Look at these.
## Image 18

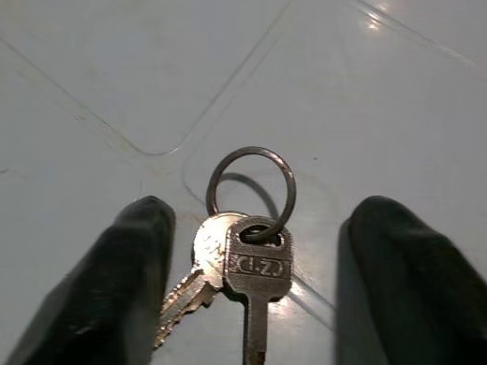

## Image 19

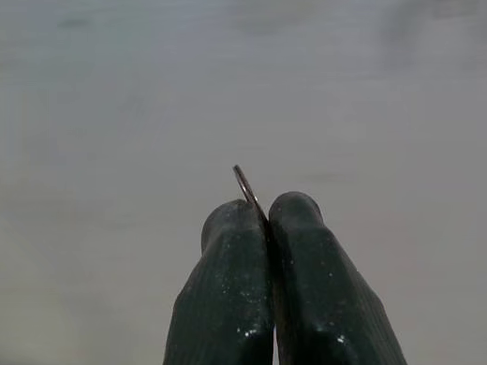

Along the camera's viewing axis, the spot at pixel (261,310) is 6 cm out.
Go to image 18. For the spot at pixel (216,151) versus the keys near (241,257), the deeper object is the spot at pixel (216,151).
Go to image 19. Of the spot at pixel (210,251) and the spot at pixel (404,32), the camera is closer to the spot at pixel (210,251).
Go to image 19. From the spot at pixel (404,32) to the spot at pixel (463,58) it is 5 cm.
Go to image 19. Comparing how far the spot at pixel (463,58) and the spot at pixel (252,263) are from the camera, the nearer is the spot at pixel (252,263).
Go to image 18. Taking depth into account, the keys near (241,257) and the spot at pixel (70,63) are 9 cm apart.
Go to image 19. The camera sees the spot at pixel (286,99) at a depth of 32 cm.
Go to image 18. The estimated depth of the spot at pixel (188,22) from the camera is 14 cm.
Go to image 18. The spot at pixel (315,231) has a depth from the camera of 11 cm.
